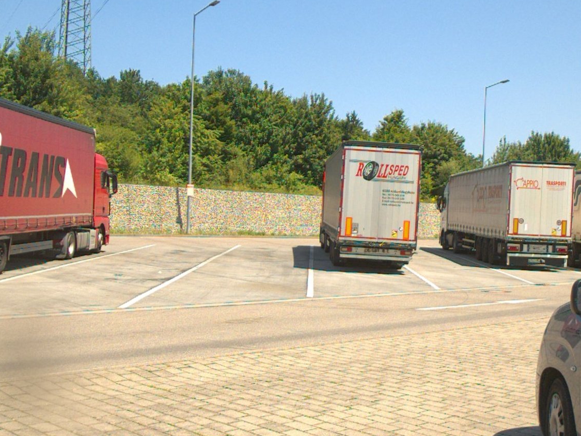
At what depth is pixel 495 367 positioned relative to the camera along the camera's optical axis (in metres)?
8.64

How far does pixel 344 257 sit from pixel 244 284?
8351 mm

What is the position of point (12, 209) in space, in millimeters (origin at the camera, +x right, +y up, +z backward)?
(-6847, 199, -20911)

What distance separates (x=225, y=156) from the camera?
55886mm

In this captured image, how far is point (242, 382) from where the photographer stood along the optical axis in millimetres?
7474

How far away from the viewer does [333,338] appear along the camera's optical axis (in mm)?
11238

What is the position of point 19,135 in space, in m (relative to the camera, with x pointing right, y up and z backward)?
(-6.78, 1.97, -21.27)

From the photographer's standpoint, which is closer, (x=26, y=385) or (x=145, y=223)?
(x=26, y=385)

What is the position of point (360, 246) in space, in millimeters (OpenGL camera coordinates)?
(2353, -891, -27733)

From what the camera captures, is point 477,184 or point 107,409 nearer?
point 107,409

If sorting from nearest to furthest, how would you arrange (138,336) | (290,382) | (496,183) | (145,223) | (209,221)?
(290,382), (138,336), (496,183), (145,223), (209,221)

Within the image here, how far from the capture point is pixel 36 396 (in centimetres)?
677

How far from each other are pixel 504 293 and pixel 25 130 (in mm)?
12819

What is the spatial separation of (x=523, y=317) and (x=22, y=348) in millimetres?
8446

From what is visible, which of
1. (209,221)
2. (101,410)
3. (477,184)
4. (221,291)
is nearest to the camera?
(101,410)

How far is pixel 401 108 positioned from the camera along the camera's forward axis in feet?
229

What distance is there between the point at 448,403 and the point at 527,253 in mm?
26219

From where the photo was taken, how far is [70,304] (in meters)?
15.8

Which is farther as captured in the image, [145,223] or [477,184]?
[145,223]

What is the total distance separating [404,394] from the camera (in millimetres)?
7152

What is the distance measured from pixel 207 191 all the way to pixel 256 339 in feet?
130

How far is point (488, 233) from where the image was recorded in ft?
115

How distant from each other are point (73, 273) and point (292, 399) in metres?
16.0
